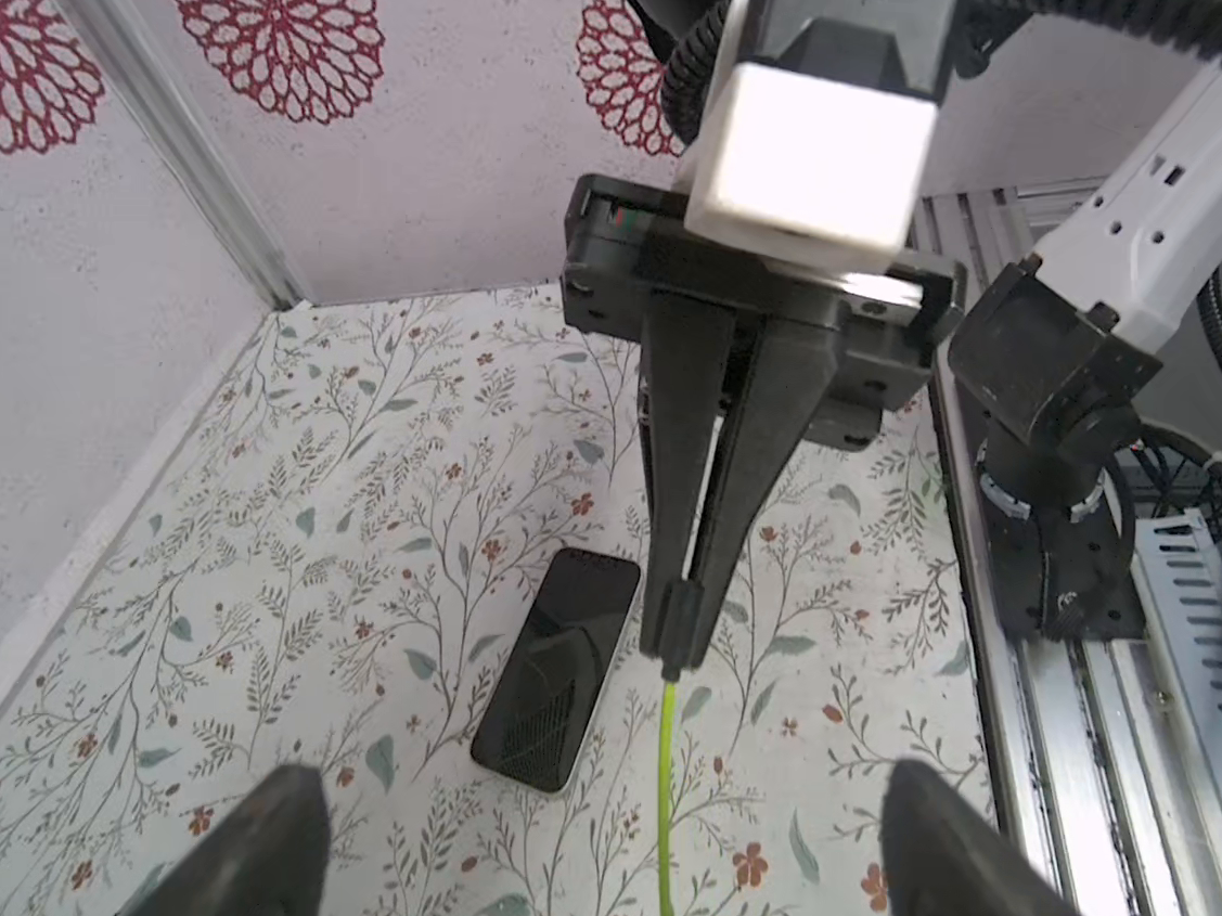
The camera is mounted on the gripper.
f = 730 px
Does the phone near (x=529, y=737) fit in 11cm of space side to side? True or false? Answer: True
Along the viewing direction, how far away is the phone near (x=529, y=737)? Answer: Its depth is about 44.0cm.
